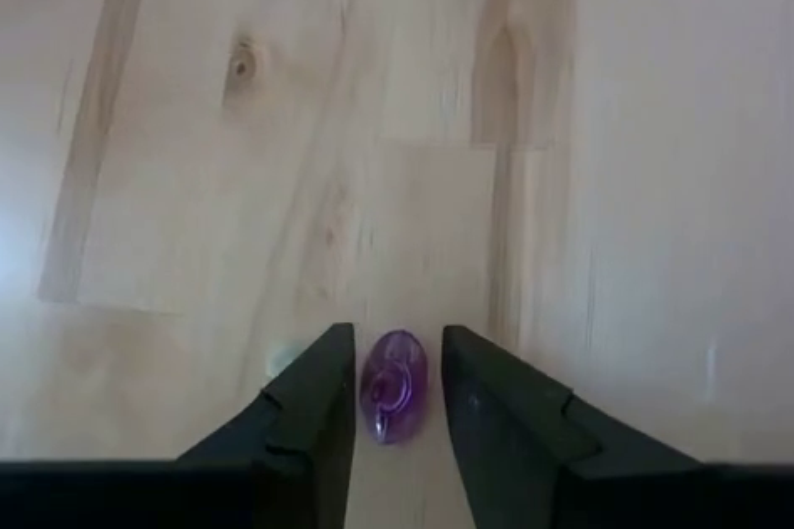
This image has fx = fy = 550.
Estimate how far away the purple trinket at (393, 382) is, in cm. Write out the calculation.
Actual span: about 2.4 cm
Opposite edges: (387, 444), (400, 329)
Span in the image = sqrt((400 - 387)^2 + (444 - 329)^2) = 116 px
Depth = focal length * actual span / span in the image = 550 * 2.4 / 116 = 11.4 cm
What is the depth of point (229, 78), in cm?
14.4
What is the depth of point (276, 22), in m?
0.14
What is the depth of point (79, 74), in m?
0.15
